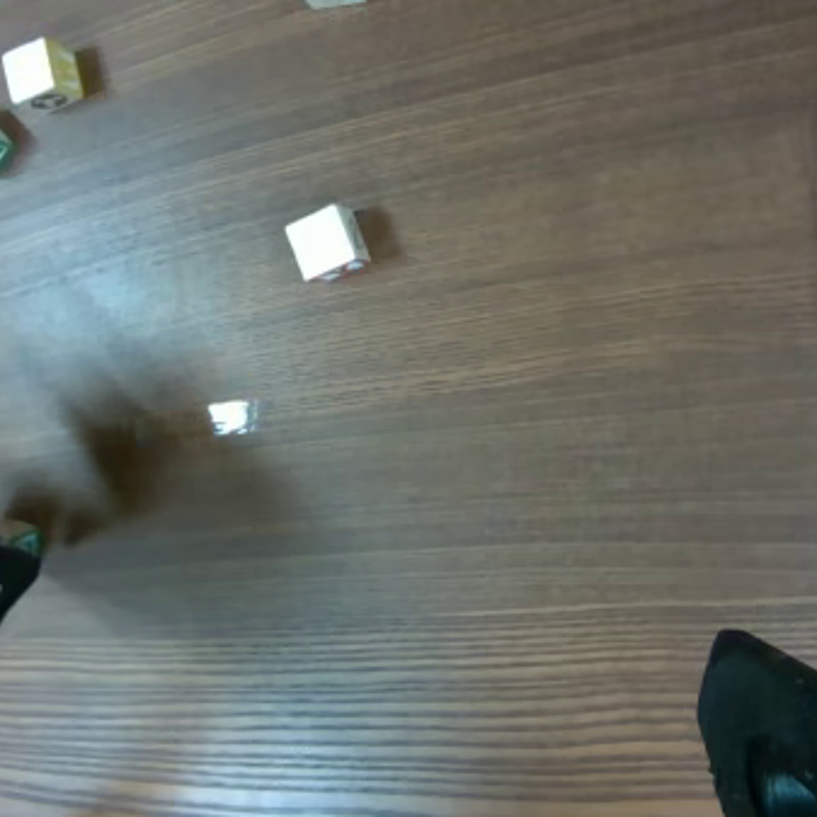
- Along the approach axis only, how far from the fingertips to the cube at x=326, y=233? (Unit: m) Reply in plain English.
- Along where the gripper points, the separation between its tips and the cube at x=326, y=233 is 0.326 m.
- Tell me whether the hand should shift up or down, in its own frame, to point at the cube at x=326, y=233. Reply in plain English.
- In the end effector's frame, the vertical direction toward the cube at x=326, y=233 is down.
